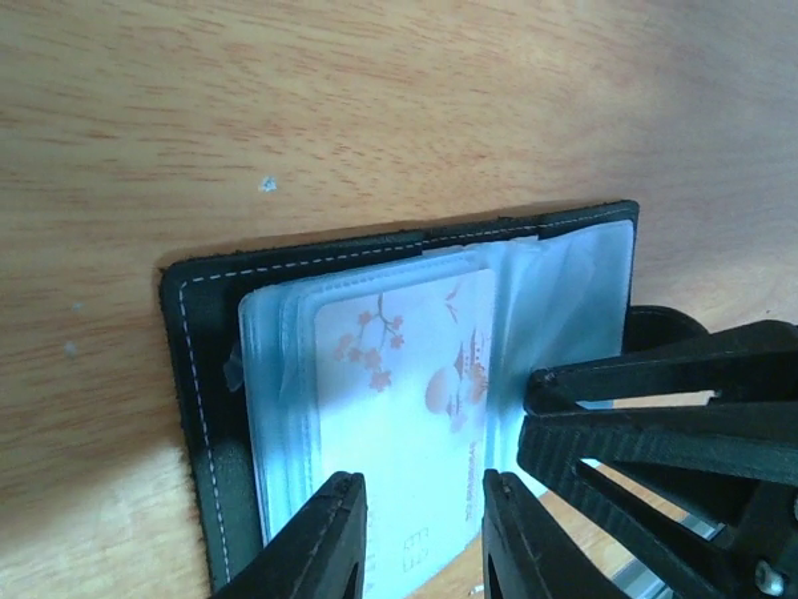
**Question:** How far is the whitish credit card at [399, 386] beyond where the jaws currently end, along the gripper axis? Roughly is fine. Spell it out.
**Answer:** three centimetres

